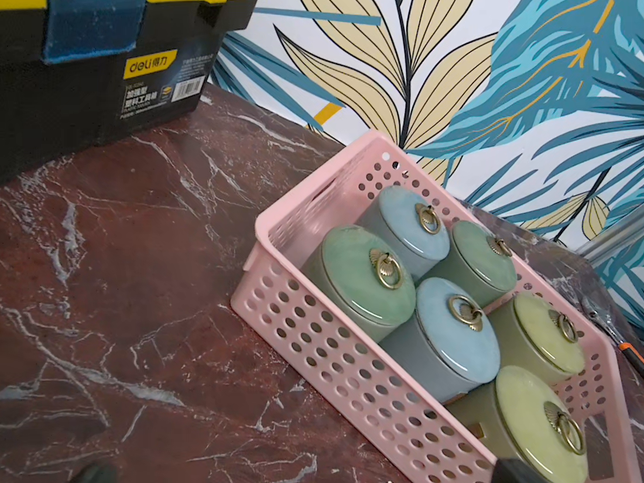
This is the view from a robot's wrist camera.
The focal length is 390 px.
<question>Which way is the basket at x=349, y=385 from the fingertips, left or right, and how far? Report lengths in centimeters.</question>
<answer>3.3 cm right</answer>
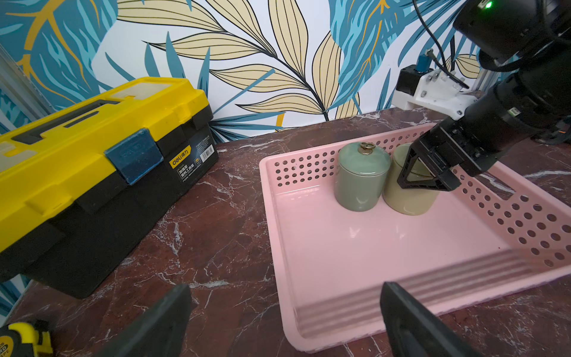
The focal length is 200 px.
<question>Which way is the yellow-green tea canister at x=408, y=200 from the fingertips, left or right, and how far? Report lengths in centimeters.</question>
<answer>19.5 cm right</answer>
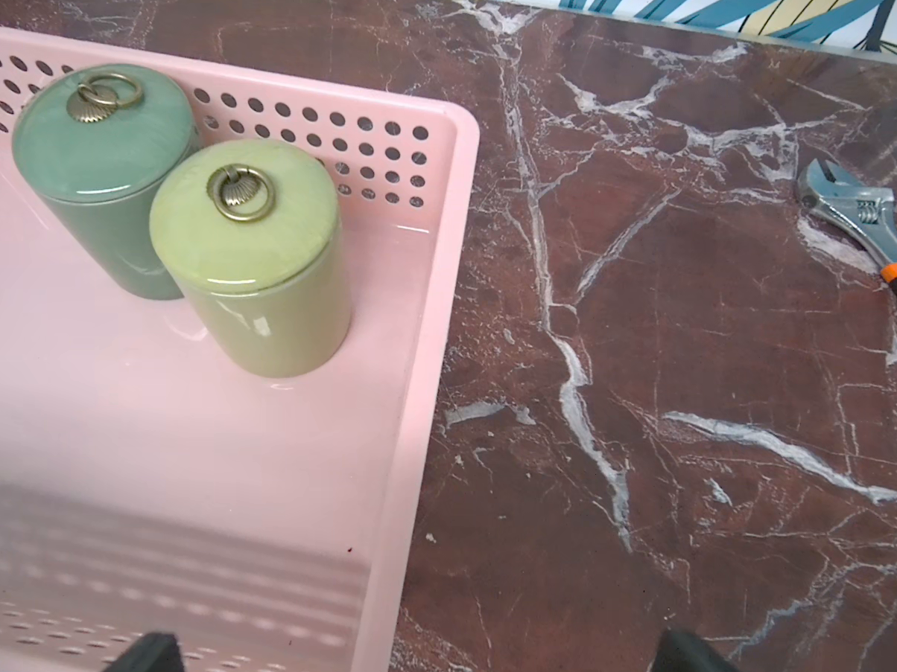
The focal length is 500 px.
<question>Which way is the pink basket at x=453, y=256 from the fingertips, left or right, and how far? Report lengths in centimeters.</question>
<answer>1.4 cm right</answer>
